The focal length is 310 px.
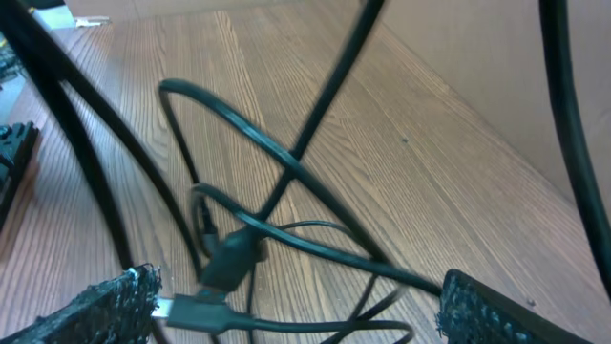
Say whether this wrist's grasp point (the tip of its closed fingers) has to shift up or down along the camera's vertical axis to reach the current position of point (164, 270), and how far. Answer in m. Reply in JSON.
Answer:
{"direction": "down", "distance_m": 0.082}

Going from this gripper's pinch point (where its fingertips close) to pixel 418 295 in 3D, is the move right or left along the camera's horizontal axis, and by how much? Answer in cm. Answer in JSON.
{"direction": "right", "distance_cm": 13.0}

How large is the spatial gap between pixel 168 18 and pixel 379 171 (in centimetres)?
69.0

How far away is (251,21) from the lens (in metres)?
0.79

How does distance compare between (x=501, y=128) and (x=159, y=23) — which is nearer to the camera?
(x=501, y=128)

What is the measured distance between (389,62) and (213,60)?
381 mm

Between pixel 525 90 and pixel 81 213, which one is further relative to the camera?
pixel 525 90

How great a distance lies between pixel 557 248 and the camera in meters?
0.39

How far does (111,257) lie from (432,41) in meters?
0.69

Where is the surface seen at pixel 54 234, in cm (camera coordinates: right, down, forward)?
(-31.3, 8.1, 38.7)

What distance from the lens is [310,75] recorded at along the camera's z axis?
24.97 inches

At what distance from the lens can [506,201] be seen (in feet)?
1.43

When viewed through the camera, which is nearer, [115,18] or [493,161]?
[493,161]

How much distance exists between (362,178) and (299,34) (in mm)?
461

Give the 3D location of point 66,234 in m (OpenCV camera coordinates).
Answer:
(-0.298, 0.081, 0.387)

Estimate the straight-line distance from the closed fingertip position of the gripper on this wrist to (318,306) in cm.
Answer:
26.6

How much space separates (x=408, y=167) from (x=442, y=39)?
1.058 feet

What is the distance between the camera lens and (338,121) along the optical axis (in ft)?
1.77

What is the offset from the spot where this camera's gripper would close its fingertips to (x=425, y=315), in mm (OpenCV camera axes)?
(132, 122, 236)

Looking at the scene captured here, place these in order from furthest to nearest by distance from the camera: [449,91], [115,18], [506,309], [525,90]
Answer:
[115,18] > [449,91] > [525,90] > [506,309]

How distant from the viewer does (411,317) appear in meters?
0.33

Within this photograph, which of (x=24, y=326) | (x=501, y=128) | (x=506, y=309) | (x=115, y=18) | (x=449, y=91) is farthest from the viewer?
(x=115, y=18)

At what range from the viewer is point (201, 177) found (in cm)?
45.1

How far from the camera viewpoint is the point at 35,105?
553 millimetres

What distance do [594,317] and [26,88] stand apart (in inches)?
36.90

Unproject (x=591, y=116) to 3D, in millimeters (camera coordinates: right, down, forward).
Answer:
(372, -70, 396)

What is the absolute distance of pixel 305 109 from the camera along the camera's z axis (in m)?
0.56
